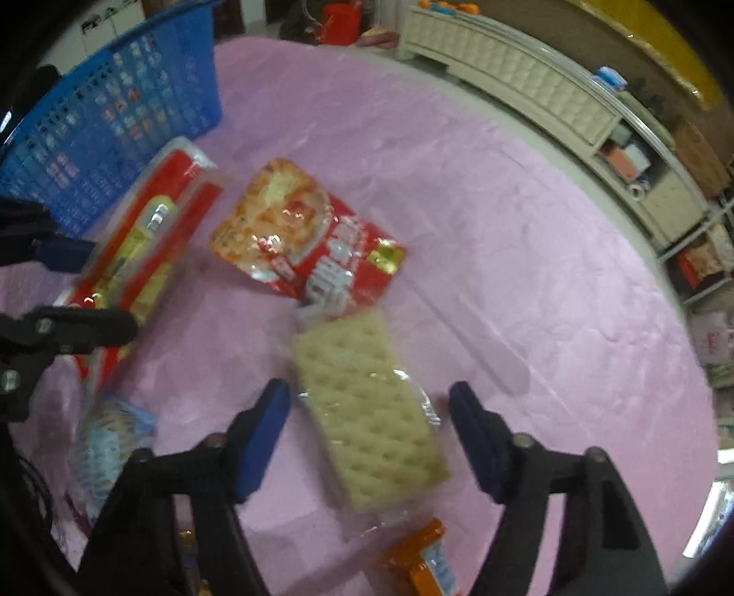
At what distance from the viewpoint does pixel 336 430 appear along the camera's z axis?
0.328 feet

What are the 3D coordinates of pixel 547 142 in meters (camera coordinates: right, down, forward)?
(0.783, -0.730, 0.876)

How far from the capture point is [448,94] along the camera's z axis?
0.200 m

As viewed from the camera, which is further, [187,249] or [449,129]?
[449,129]

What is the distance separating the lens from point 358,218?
0.135 metres

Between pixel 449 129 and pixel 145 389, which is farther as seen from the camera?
pixel 449 129

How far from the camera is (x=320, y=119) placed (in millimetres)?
172

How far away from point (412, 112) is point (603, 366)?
22.8cm

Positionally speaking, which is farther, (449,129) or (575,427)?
(449,129)

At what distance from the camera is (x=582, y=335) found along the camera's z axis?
129 millimetres

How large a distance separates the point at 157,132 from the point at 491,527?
30.5cm

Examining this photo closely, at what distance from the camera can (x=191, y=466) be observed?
0.191 ft

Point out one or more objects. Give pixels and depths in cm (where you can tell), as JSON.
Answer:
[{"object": "light blue packet", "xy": [106, 440]}, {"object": "red snack bag", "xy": [307, 234], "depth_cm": 12.6}, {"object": "pink cloth", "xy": [504, 229], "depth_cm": 14.8}, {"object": "orange packet", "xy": [422, 564]}]

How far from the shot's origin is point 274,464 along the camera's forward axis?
102 mm

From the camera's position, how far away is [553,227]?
6.01 inches

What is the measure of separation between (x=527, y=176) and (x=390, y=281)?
142mm

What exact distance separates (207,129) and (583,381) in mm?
305

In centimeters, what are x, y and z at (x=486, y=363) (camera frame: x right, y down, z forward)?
(5.6, 2.5, 12.2)
